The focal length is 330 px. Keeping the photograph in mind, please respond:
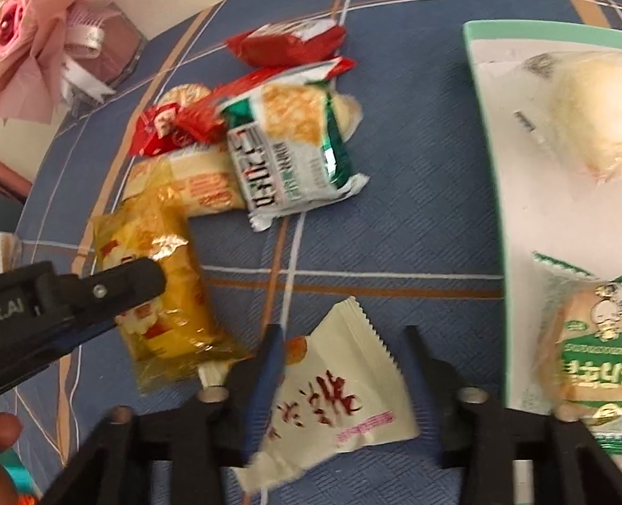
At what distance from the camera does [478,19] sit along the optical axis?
0.163m

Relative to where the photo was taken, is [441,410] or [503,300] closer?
[441,410]

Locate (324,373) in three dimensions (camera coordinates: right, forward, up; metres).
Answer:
(0.005, 0.128, -0.050)

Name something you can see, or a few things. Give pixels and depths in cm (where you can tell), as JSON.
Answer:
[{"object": "wrapped bun", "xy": [604, 118], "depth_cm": 7.9}, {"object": "pale orange pack", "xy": [197, 184], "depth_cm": 17.5}, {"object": "blue plaid tablecloth", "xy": [386, 245], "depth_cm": 14.6}, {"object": "cream triangular snack packet", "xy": [338, 389], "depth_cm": 12.3}, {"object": "green-labelled bread pack", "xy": [599, 346], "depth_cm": 7.7}, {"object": "pink flower bouquet", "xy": [35, 11]}]

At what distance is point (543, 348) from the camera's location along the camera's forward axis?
3.72 inches

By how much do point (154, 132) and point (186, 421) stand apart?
7.60 inches

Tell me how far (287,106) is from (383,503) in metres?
0.179

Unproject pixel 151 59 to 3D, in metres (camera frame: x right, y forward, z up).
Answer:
(-0.236, 0.372, 0.275)

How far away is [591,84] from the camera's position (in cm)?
8.0

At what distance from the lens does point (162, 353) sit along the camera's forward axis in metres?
0.139

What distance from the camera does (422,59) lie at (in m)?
0.171

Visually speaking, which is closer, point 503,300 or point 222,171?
point 503,300

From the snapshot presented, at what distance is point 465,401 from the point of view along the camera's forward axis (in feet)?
0.231

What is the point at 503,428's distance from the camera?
5.8 centimetres

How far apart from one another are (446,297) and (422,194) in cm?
5.0

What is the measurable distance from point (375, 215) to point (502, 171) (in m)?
0.065

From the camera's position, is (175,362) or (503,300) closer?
(503,300)

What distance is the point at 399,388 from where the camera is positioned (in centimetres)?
11.8
